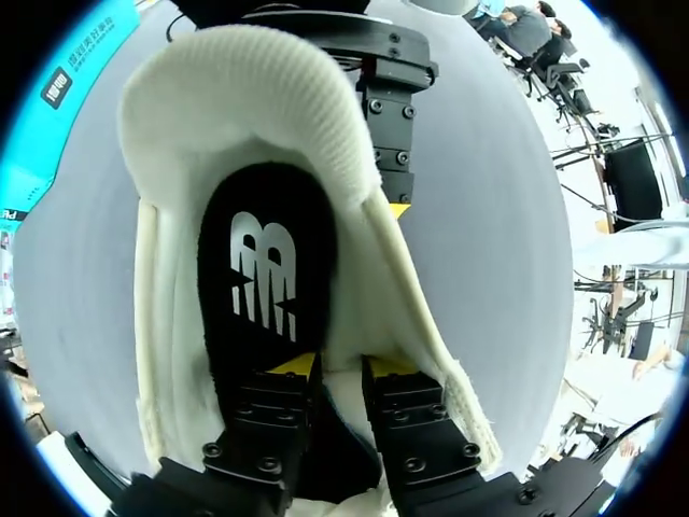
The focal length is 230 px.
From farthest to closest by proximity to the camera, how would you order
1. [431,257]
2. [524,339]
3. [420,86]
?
[524,339] → [431,257] → [420,86]

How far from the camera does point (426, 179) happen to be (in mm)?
152

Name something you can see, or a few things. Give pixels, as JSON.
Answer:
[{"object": "black insole", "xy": [264, 215]}]

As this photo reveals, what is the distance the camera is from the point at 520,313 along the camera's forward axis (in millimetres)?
170

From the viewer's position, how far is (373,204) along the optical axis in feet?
0.230

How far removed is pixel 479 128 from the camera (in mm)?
168

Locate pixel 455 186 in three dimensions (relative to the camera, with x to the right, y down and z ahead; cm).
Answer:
(8.9, -6.1, 15.7)

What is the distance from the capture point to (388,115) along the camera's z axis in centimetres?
7.2

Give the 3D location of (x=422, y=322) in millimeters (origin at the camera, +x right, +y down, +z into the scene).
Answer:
(29, 21, 78)

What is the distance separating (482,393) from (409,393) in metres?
0.160

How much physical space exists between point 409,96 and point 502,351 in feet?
0.709

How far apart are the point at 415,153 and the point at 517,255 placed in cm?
13.6

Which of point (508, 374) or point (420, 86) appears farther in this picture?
point (508, 374)

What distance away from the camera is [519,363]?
171mm

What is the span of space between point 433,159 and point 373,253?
125 millimetres

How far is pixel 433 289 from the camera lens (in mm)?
150

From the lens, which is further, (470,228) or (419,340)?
(470,228)

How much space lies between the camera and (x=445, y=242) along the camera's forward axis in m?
0.153
